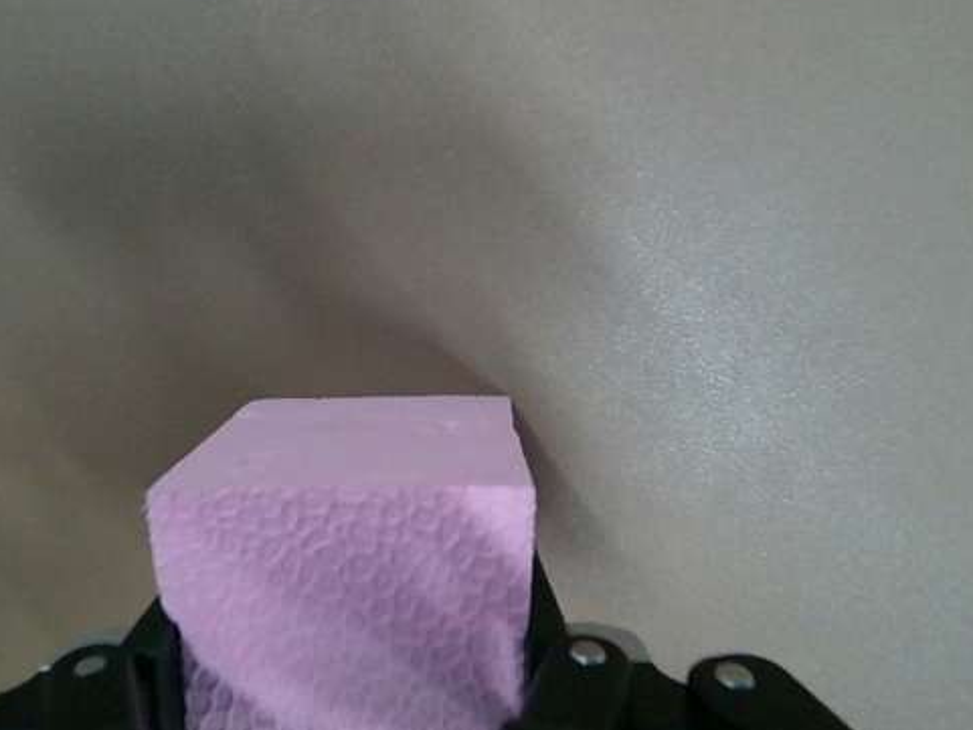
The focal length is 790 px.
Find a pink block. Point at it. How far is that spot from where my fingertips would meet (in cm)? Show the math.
Where the fingertips would meet: at (364, 579), depth: about 16.4 cm
Pink block: at (340, 542), depth: about 11.6 cm
Forward = object depth - fingertip depth = 11.6 - 16.4 = -4.8 cm
Right of the fingertips: about 0.0 cm
Down from the fingertips: about -2.3 cm
Distance = sqrt(forward^2 + right^2 + down^2) = sqrt((-4.8)^2 + 0.0^2 + (-2.3)^2) = 5.3 cm
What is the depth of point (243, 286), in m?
0.18
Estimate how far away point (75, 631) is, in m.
0.19
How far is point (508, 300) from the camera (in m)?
0.17
